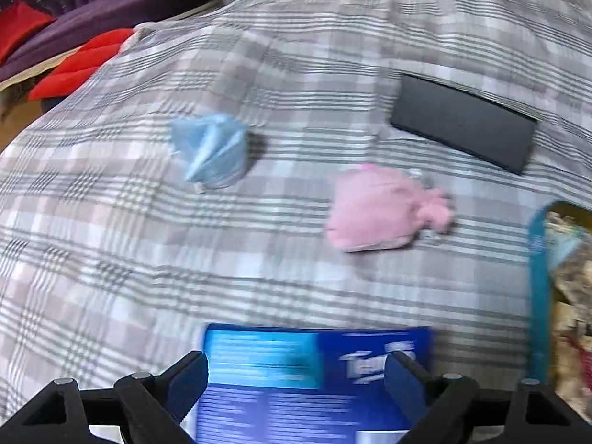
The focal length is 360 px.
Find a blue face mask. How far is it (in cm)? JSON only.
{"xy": [211, 144], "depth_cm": 34.1}
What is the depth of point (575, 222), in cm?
28.0
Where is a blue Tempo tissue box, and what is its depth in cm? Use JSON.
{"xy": [285, 392], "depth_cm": 21.1}
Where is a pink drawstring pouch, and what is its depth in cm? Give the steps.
Position in the image: (381, 207)
Edges: (384, 167), (391, 248)
Span in the image = √((391 − 384)² + (248 − 167)²) = 81 px
Real span ≈ 6.8 cm
Distance from the camera = focal length × real span ÷ span in the image = 360 × 6.8 ÷ 81 = 30.2 cm
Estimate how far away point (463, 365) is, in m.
0.255
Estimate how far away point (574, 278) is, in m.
0.237
